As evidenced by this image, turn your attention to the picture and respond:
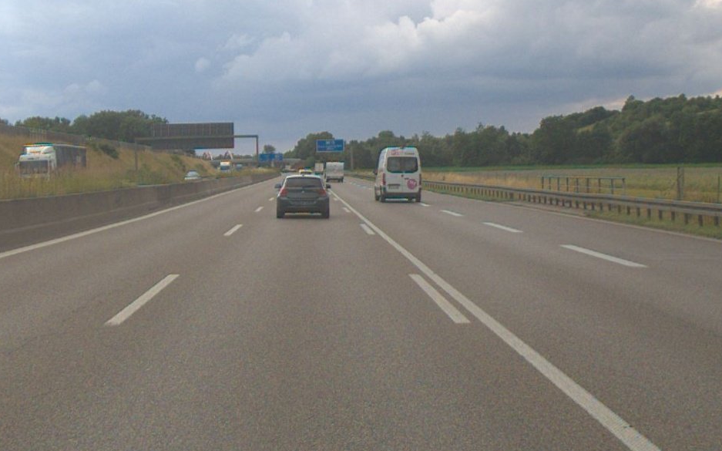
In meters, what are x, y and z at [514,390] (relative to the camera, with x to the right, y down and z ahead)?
(1.09, 1.12, 8.94)

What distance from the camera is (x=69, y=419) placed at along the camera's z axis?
7.82 metres

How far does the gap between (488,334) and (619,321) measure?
186 cm

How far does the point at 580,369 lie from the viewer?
10.1 metres

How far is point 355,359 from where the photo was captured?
10.4 m

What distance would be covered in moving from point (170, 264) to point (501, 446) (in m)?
14.6

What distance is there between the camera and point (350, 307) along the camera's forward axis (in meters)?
14.4

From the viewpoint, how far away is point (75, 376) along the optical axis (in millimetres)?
9521

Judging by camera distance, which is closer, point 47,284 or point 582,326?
point 582,326

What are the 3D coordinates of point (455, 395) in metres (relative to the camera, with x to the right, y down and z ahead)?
(0.66, 1.13, 8.76)

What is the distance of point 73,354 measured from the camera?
10626 mm

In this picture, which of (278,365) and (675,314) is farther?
(675,314)

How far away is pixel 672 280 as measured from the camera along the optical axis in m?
18.1

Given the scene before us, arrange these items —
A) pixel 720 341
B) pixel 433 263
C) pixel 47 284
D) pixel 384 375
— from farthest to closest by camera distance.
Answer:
pixel 433 263 > pixel 47 284 > pixel 720 341 > pixel 384 375

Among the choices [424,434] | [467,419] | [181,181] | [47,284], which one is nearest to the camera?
[424,434]

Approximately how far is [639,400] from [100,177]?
33207 millimetres

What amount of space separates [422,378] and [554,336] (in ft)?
9.56

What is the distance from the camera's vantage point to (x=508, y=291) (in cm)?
1659

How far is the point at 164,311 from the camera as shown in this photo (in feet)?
45.7

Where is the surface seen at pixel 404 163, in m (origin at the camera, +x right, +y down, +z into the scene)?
(2.13, -2.87, 60.76)

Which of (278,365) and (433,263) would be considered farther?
(433,263)

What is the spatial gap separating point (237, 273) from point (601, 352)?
9.18 metres

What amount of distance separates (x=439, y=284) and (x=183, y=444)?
10390 mm
